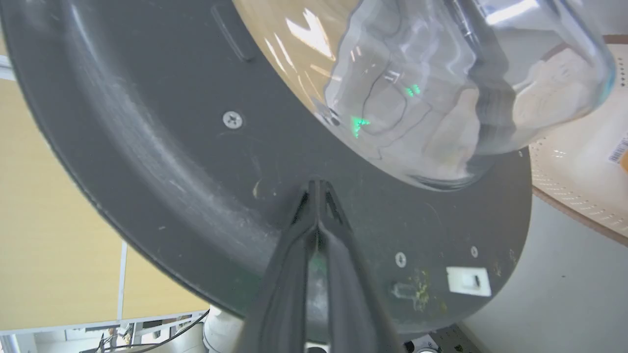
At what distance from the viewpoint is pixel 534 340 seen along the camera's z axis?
422 mm

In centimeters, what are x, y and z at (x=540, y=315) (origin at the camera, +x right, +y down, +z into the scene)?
(42.4, 26.4, 42.1)

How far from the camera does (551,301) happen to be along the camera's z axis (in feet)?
1.35

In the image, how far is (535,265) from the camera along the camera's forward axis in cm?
44.8

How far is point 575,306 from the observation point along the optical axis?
0.38 m

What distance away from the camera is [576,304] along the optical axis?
1.262 feet

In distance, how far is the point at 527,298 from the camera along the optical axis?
44.4 centimetres

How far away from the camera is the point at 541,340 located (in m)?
0.41

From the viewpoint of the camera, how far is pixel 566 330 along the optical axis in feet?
1.26

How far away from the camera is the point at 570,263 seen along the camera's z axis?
40.4 cm
